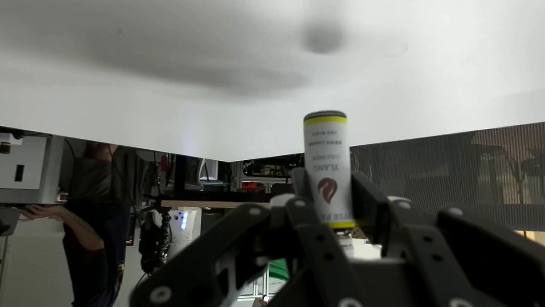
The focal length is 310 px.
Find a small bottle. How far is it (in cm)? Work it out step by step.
Position in the image: (326, 145)
Edges: (307, 172), (350, 168)
Size in pixels = √((350 - 307)² + (172 - 168)²) = 43 px
Physical size ≈ 2.2 cm
Distance from the camera = focal length × physical size / size in pixels = 310 × 2.2 / 43 = 15.9 cm
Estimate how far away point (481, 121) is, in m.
0.27
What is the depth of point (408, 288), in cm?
8.6
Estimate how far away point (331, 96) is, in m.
0.21
